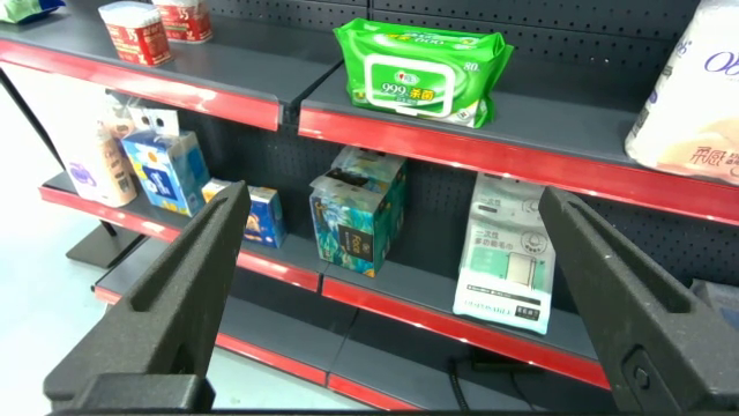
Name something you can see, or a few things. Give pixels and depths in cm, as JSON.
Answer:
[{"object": "green wipes pack", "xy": [422, 69], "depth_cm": 45.0}, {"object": "white packet", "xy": [508, 254], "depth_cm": 73.4}]

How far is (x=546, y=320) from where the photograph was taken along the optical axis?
2.284 feet

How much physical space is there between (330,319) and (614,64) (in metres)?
0.89

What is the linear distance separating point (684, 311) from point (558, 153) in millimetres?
419

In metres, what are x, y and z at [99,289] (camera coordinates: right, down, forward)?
(-0.810, 0.232, 1.134)

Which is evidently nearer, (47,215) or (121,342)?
(121,342)

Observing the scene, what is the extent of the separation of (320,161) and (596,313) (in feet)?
2.76

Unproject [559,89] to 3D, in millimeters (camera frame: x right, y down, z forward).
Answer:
(289, -187, 577)

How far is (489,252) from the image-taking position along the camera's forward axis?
0.74 meters

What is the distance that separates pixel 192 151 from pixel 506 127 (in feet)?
2.21

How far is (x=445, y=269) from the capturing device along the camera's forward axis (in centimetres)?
81.2

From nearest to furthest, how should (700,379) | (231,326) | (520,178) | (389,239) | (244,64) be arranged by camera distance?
(700,379)
(520,178)
(244,64)
(389,239)
(231,326)

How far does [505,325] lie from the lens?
708mm

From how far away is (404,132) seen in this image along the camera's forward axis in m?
0.50

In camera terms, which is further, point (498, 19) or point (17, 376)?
point (17, 376)

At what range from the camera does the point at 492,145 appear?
0.47 metres

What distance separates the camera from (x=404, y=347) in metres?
1.04

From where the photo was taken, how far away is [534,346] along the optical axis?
691 millimetres
